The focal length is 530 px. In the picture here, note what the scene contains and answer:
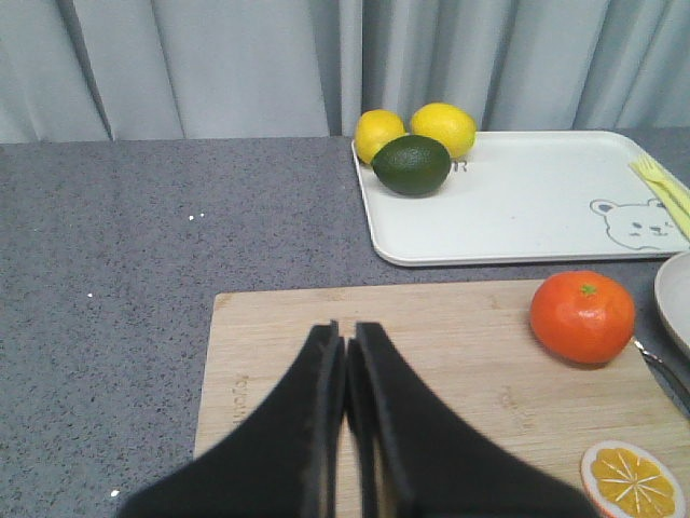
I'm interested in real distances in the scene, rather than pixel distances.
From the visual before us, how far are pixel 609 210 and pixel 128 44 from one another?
552mm

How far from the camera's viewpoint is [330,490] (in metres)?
0.08

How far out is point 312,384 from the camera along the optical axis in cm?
8.7

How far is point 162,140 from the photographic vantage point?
657mm

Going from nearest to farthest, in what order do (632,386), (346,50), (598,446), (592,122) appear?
(598,446)
(632,386)
(346,50)
(592,122)

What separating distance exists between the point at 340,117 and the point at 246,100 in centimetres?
12.4

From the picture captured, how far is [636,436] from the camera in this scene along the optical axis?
35.0cm

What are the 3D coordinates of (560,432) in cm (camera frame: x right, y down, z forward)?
(13.9, 12.7, 34.8)

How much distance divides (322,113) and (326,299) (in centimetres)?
32.2

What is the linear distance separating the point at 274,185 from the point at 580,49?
1.359ft

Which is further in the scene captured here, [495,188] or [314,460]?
[495,188]

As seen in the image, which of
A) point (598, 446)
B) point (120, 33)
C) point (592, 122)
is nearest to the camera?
point (598, 446)

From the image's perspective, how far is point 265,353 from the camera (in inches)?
15.09

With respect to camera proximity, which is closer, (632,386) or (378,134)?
(632,386)

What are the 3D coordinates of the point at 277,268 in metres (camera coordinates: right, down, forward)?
(-0.062, 0.028, 0.481)

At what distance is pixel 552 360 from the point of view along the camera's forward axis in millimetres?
397

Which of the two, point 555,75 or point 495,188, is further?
point 555,75

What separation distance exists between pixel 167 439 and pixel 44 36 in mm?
454

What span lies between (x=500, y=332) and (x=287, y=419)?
1.198 ft

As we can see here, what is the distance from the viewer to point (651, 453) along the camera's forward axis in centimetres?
34.1

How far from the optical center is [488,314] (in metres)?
0.43

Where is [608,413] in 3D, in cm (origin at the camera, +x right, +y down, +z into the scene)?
(17.8, 11.9, 36.2)

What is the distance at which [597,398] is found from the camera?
37.2 cm
